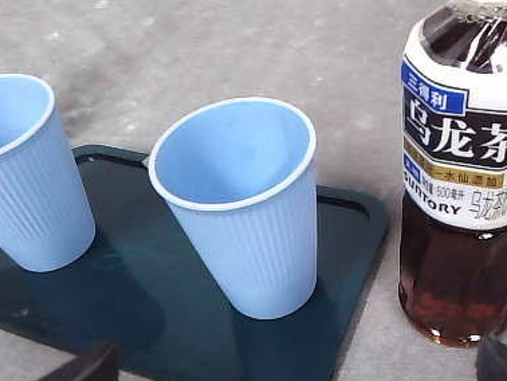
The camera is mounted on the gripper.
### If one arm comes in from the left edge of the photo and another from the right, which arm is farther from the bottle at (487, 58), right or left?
Left

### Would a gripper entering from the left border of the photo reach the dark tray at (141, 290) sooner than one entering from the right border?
Yes

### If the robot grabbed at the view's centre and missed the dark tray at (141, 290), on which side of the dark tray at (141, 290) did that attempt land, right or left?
Right

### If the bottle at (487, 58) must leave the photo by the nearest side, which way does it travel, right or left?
Right

